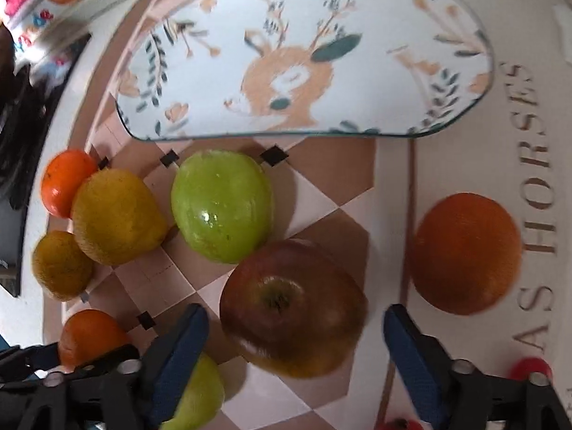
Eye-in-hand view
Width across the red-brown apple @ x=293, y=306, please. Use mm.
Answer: 58 millimetres, roughly.
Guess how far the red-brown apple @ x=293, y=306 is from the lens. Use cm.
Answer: Close to 10.2 centimetres.
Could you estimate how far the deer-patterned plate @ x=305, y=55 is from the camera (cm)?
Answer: Approximately 17.3 centimetres.
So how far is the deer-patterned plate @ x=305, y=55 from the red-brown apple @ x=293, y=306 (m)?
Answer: About 0.164 metres apart.
